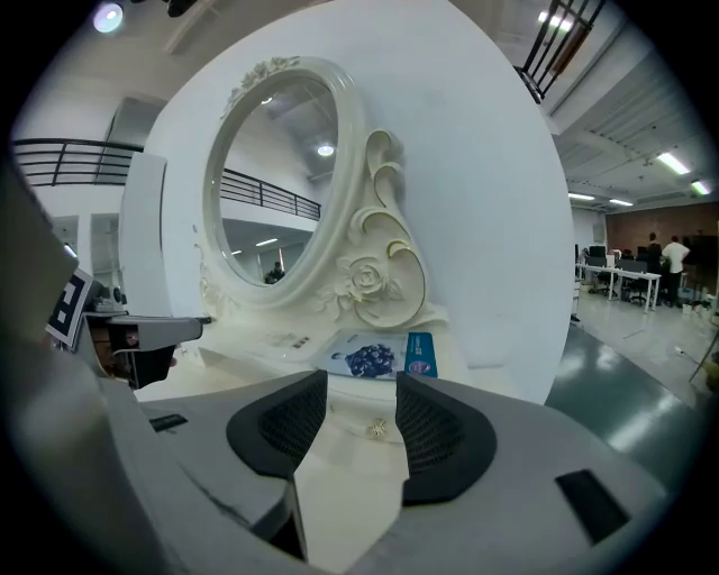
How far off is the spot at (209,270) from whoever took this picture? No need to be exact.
approximately 0.40 m

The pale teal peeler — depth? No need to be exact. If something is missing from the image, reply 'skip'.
skip

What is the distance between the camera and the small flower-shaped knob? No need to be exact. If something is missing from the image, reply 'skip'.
approximately 0.15 m

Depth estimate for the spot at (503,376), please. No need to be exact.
approximately 0.23 m

